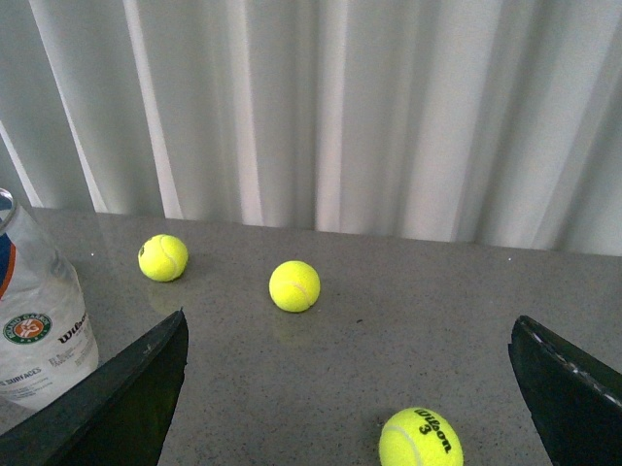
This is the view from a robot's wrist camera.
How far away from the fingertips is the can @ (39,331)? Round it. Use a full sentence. Measured at the fingertips, my distance to the can @ (39,331) is 0.30 m.
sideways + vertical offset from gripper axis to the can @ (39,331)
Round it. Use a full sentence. Aligning the claw with the can @ (39,331) in the gripper's frame takes 0.22 m to the left and 0.15 m down.
